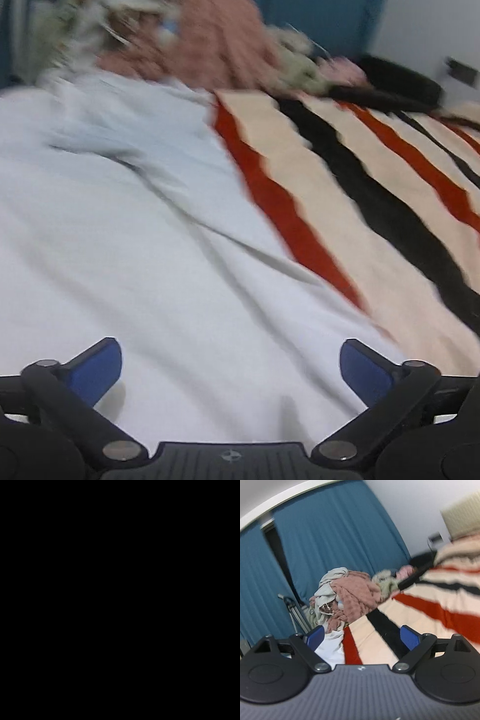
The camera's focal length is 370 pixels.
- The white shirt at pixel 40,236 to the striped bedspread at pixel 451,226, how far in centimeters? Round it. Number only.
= 53
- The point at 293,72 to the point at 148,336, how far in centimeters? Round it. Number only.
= 126
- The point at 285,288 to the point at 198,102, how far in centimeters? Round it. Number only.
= 40
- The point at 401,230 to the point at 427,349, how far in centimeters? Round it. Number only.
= 20
